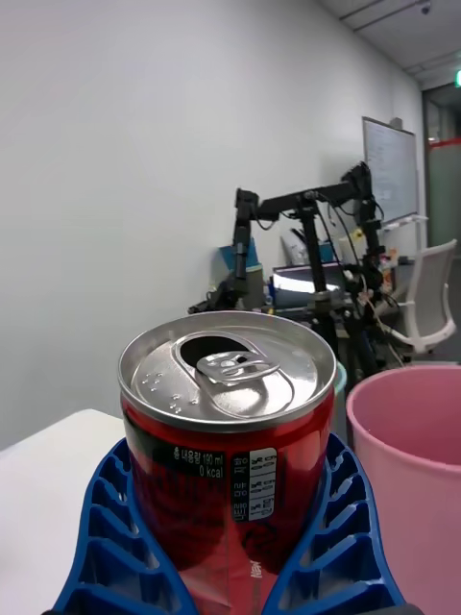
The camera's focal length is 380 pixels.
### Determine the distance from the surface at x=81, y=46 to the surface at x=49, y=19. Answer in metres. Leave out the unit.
0.13

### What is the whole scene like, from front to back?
Up front, blue ribbed gripper fingers hold a drink can, with a pink container on the right and a white surface on the left. Behind them are black jointed arms with cables, some desk clutter and a light-colored office chair. A plain white wall fills much of the background, with a whiteboard farther back.

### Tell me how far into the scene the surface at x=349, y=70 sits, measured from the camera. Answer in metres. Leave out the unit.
3.58

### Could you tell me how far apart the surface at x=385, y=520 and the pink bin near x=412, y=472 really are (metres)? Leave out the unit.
0.07

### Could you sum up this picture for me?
A blue gripper holds a red and silver drink can next to a pink container in an office-like room.

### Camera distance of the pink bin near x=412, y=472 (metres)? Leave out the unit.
0.26

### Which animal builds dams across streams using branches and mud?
The beaver

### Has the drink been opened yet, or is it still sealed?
It has been opened.

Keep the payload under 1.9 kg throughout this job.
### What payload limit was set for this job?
1.9 kg

